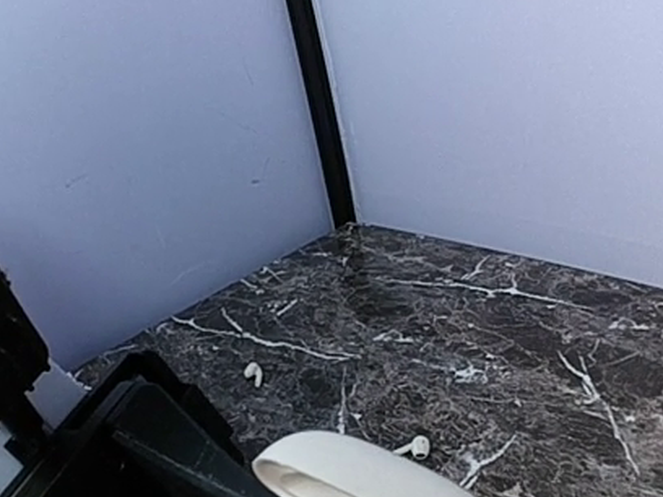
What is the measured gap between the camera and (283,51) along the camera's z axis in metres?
0.857

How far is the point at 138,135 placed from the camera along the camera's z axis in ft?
2.346

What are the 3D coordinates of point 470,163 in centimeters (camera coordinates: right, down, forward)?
(19.3, -11.9, 75.3)

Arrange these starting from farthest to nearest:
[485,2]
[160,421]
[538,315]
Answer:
[485,2] → [538,315] → [160,421]

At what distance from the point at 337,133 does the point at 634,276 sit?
0.521 m

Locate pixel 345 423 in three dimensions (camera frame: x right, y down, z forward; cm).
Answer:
(1.3, 15.3, 47.2)

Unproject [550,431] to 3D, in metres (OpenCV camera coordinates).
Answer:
(0.179, 0.145, 0.411)

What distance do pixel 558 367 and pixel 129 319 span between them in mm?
562

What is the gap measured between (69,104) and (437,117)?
19.50 inches

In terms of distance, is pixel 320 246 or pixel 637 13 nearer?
pixel 637 13

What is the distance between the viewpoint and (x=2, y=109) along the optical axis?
1.907ft

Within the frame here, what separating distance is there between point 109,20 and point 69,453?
66.4 cm

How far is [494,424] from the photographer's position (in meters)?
0.435

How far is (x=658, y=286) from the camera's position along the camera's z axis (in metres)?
0.600

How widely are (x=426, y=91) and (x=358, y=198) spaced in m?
0.256

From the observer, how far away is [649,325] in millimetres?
507

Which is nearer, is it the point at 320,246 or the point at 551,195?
the point at 551,195

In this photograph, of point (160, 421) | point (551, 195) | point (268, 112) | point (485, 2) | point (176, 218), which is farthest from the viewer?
point (268, 112)

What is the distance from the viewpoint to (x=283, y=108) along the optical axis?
0.876 meters

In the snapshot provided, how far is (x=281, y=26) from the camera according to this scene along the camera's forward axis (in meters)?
0.847

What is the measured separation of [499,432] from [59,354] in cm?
56.3

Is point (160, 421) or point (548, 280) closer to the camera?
point (160, 421)

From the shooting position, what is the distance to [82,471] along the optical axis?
14.1 cm
